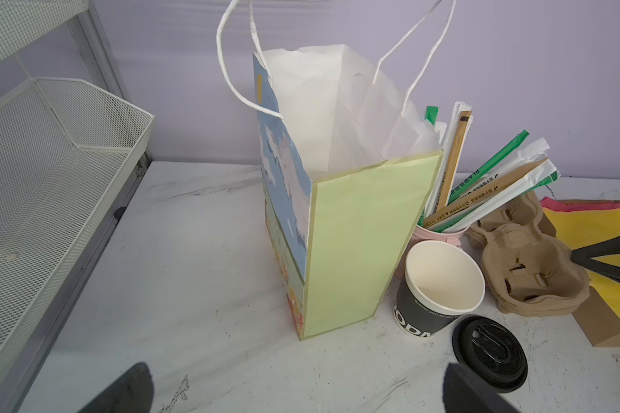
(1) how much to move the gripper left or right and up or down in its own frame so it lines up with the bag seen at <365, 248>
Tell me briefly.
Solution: It's 6.4 cm to the right and 6.0 cm down.
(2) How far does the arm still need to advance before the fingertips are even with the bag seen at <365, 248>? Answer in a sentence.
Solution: Along the tool axis, the bag seen at <365, 248> sits beyond the tool tip by 16.9 cm.
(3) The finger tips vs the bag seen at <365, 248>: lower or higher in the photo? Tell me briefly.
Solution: The finger tips are lower in the photo.
